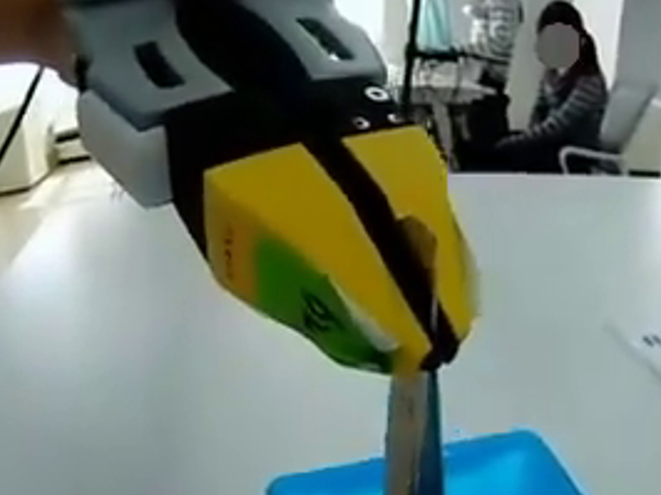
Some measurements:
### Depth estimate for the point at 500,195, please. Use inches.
27.5in

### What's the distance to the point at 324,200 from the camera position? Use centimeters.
9.4cm

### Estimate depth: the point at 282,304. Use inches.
3.8in

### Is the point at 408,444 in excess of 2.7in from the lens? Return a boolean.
True

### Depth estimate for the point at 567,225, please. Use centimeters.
59.8cm

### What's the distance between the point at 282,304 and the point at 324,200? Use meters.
0.021m

